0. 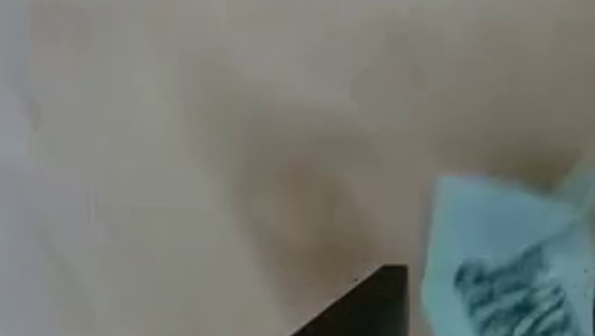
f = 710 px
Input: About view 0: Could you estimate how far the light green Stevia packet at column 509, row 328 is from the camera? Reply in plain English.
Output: 13.2 cm from the camera.
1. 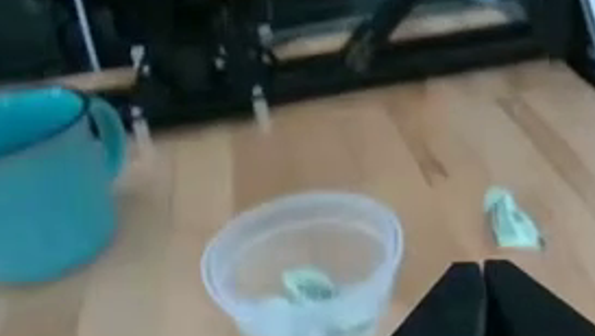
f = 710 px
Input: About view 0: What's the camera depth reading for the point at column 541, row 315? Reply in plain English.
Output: I'd say 12.8 cm.
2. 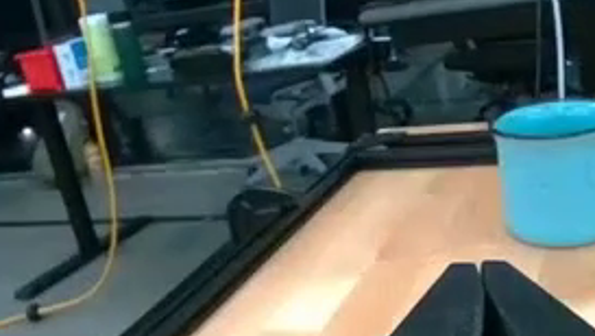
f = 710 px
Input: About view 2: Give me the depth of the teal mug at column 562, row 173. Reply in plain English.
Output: Estimated at 50.9 cm.
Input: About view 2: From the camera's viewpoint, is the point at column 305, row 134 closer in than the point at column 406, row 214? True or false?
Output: false
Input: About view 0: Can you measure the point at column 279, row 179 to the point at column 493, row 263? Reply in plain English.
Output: Looks like 4.5 cm.
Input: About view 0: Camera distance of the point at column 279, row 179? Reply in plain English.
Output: About 14.4 cm from the camera.
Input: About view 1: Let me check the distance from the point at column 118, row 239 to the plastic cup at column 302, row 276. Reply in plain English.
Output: They're about 16.1 cm apart.
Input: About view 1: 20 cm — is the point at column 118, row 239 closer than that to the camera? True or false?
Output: false
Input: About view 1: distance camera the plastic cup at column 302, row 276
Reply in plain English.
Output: I'd estimate 42.1 cm.
